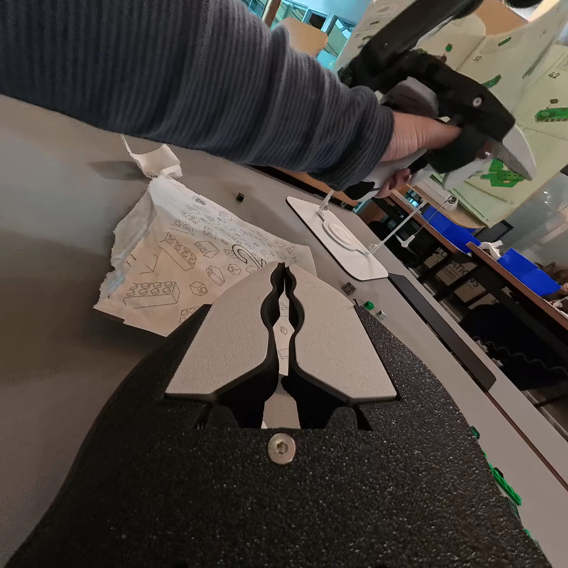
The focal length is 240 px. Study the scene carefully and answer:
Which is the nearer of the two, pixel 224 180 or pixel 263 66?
pixel 263 66

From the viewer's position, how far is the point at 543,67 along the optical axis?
1.036ft

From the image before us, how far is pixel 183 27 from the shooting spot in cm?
11.3

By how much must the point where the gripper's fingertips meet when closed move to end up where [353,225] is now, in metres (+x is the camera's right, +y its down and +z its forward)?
(0.181, -0.143, 0.480)

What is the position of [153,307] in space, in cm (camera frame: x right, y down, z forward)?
(-7.7, 1.4, 14.0)

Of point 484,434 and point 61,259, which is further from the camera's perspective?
point 484,434

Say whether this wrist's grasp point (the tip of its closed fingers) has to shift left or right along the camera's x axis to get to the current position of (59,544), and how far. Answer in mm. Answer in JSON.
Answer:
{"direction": "left", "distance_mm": 36}

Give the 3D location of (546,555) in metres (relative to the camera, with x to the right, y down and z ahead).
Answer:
(0.227, 0.235, 0.206)

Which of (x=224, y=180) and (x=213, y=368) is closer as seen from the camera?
(x=213, y=368)

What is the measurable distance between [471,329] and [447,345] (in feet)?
4.392

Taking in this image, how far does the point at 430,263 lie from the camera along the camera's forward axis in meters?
2.487

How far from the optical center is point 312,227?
434mm

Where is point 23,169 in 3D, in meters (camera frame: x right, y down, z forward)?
(-0.198, -0.087, 0.182)

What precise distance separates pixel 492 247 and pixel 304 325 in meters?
1.988

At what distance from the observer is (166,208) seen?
7.31 inches

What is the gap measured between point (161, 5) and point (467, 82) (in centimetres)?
20.5

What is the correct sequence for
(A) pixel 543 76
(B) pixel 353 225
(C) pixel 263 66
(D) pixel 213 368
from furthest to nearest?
1. (B) pixel 353 225
2. (A) pixel 543 76
3. (C) pixel 263 66
4. (D) pixel 213 368

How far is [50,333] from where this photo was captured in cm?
12.2

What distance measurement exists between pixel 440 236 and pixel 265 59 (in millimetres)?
1695

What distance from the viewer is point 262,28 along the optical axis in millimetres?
136

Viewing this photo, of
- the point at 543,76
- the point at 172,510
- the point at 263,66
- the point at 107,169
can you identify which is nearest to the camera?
the point at 172,510

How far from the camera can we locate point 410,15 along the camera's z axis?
0.603ft

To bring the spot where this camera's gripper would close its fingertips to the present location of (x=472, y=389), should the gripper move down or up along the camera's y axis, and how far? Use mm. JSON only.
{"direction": "down", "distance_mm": 164}

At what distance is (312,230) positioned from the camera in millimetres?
424

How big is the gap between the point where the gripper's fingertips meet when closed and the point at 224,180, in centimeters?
29.0

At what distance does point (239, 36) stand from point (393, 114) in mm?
132

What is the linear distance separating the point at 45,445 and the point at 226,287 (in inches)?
4.60
